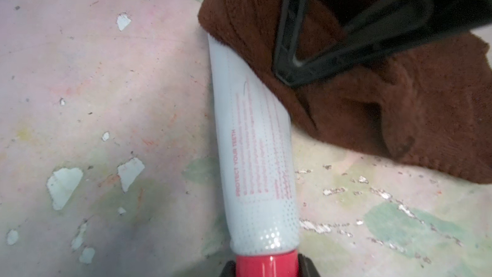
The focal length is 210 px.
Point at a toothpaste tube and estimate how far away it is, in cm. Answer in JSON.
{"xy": [250, 112], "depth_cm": 9.5}
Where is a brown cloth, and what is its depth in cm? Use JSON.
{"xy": [479, 124], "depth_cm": 11.2}
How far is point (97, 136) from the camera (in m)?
0.115
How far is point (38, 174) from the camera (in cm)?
10.8
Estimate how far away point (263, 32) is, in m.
0.102
